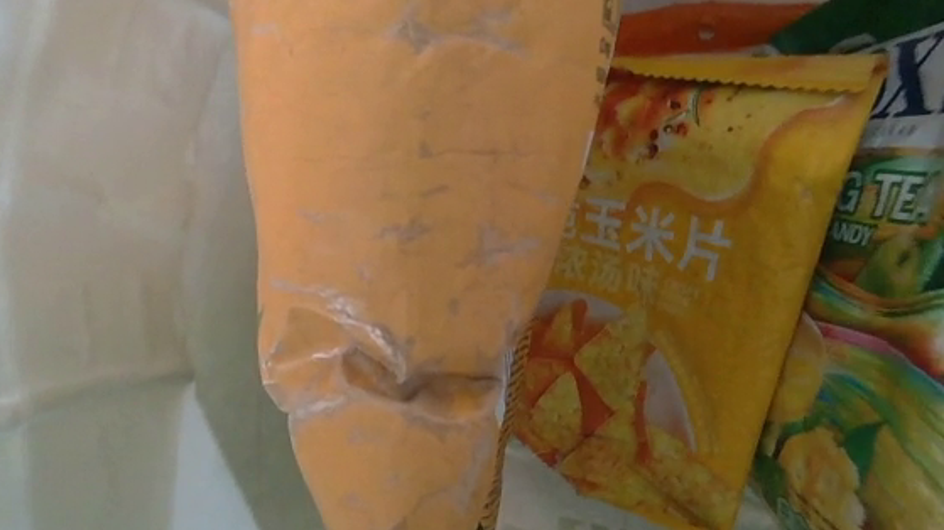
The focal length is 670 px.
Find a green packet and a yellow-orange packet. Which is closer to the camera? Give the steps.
Green packet: pixel (851, 446), depth ≈ 13.9 cm
Yellow-orange packet: pixel (716, 164), depth ≈ 18.4 cm
Comparison: 13.9 < 18.4
Closer to the camera: green packet
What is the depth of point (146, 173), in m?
0.130
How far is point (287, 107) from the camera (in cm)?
7.3
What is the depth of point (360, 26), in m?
0.068
